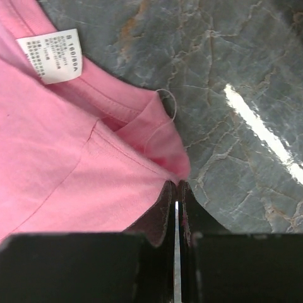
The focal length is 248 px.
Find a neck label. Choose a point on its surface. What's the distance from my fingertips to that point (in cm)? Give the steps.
Where the fingertips would meet: at (177, 186), depth ~ 14.9 cm
Neck label: at (50, 56), depth ~ 16.3 cm
Ahead = object depth - fingertip depth = 16.3 - 14.9 = 1.4 cm
Right of the fingertips ~ -8.6 cm
Down from the fingertips ~ -8.5 cm
Total distance = sqrt(ahead**2 + right**2 + down**2) = sqrt(1.4**2 + (-8.6)**2 + (-8.5)**2) = 12.2 cm
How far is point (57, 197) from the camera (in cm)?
18.3
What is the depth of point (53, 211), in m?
0.187
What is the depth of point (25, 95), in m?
0.169
